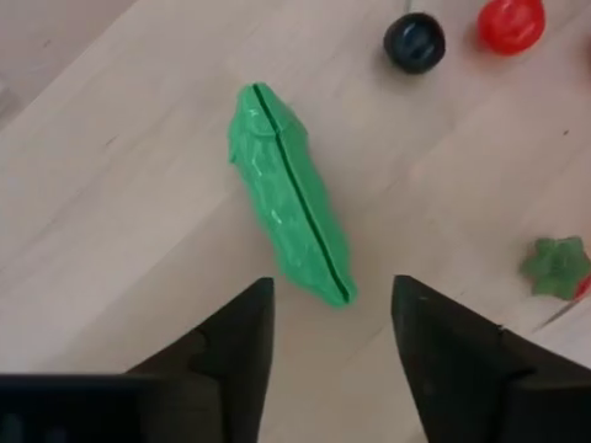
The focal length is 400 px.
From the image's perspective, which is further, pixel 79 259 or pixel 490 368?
pixel 79 259

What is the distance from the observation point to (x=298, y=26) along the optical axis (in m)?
0.18

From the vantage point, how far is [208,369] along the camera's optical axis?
0.196 feet

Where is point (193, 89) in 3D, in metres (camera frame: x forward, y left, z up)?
(0.177, 0.045, 0.059)

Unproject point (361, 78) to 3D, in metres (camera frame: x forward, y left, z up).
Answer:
(0.179, -0.029, 0.064)

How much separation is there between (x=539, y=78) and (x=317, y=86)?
0.10 metres

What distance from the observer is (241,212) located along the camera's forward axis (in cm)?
18.0

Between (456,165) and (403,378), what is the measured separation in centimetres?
10.1

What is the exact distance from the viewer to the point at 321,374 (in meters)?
0.18

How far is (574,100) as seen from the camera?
0.18 m

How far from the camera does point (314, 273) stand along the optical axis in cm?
15.4

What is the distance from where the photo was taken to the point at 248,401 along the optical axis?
0.255 feet

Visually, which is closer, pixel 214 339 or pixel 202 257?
pixel 214 339

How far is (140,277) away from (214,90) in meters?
0.09

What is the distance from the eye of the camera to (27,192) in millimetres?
177

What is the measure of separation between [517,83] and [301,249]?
0.411ft

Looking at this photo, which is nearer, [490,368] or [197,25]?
[490,368]
